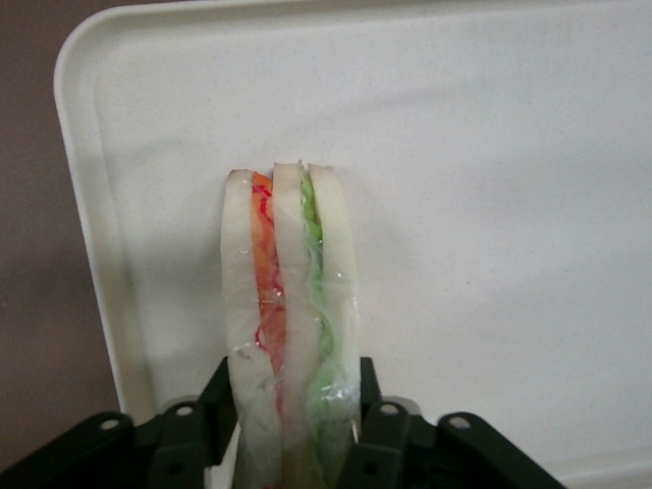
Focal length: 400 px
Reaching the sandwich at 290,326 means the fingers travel 0.0 centimeters left, 3.4 centimeters up and 3.4 centimeters back.
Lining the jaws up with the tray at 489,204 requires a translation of 9.2 centimeters right and 6.9 centimeters up.
